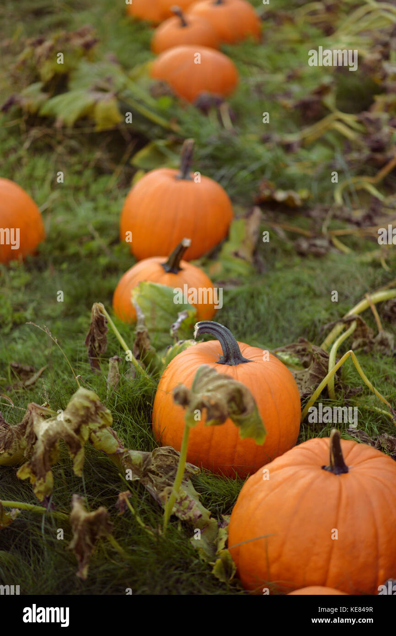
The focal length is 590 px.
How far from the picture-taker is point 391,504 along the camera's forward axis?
1.86 metres

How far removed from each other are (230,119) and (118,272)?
2333 mm

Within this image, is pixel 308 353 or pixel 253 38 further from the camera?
pixel 253 38

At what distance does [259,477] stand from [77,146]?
3.89 metres

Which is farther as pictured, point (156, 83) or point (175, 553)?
point (156, 83)

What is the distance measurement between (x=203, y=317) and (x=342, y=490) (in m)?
1.74

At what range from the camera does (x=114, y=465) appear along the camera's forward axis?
2.28m

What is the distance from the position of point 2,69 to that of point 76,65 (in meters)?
1.26

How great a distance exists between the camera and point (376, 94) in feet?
19.4

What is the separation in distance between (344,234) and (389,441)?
2341 mm

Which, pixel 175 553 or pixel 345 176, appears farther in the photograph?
pixel 345 176

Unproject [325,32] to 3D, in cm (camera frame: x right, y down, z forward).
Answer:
(153, -344, 707)

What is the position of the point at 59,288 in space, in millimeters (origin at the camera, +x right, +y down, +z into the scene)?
(-927, -201, 3938)

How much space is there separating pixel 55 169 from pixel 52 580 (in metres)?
3.86

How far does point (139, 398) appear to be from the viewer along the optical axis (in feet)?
8.60

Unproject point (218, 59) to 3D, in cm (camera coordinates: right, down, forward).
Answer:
(21, -260, 590)

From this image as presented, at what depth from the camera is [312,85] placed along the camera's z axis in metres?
6.15

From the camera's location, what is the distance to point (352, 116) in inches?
208

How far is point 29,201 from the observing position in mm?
4145

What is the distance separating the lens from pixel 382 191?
16.1 feet

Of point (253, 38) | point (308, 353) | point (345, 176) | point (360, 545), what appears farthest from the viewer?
point (253, 38)

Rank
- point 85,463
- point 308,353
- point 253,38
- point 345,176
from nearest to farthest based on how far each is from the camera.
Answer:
point 85,463 → point 308,353 → point 345,176 → point 253,38
